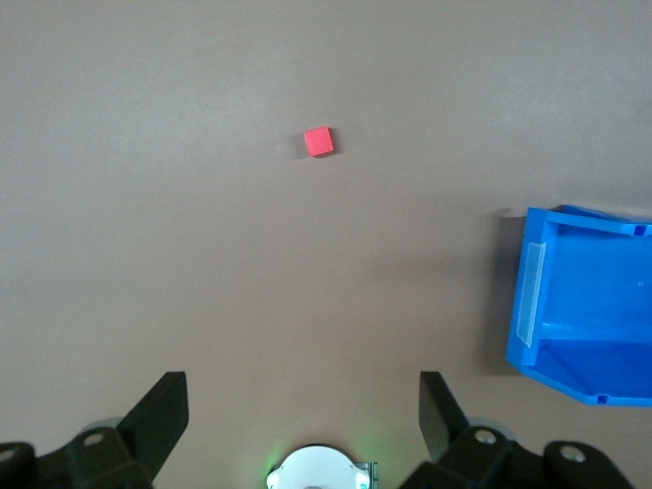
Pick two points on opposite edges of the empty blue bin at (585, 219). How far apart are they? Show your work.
Actual size ≈ 26.0 cm
Edge pixels: (577, 400), (584, 208)
Size in pixels = √((584 - 577)² + (400 - 208)²) = 192 px
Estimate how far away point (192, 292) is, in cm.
64.4
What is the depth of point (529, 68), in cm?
54.6
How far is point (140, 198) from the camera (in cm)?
61.2
